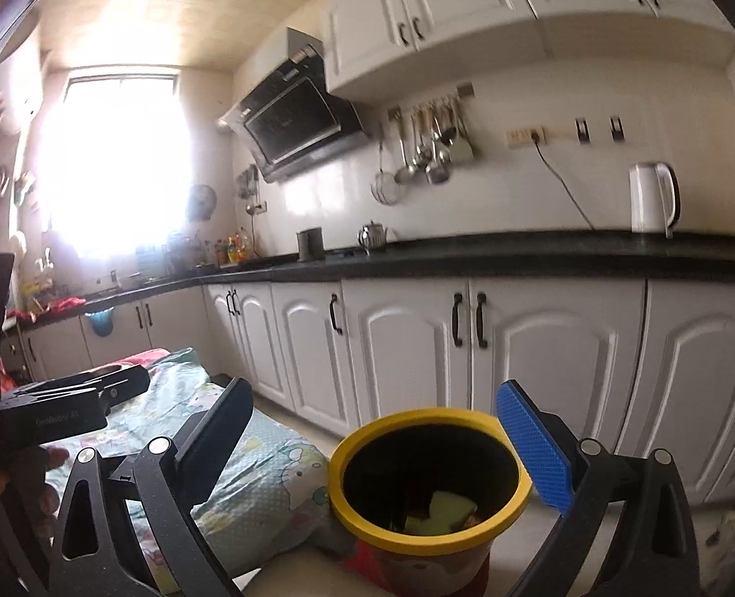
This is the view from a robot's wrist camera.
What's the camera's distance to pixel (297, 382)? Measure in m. 1.192 metres
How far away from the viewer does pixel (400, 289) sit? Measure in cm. 76.7 centimetres
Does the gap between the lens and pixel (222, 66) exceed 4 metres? No
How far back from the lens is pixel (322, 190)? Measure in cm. 165.3 centimetres
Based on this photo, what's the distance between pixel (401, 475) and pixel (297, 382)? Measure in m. 0.814 metres
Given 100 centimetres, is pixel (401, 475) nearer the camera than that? Yes
